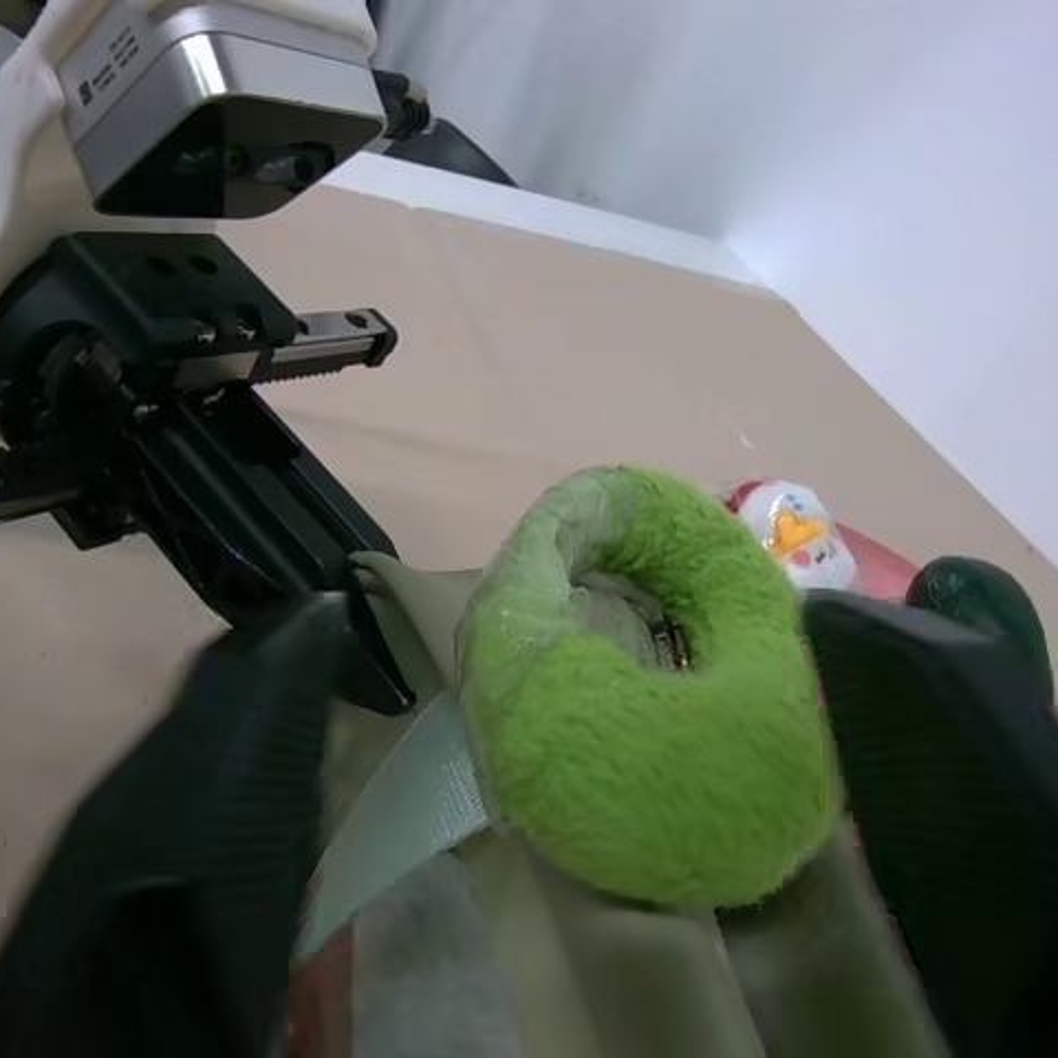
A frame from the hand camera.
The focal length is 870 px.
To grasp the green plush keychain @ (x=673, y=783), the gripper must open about 0.042 m.
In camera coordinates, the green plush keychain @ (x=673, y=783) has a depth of 0.092 m.
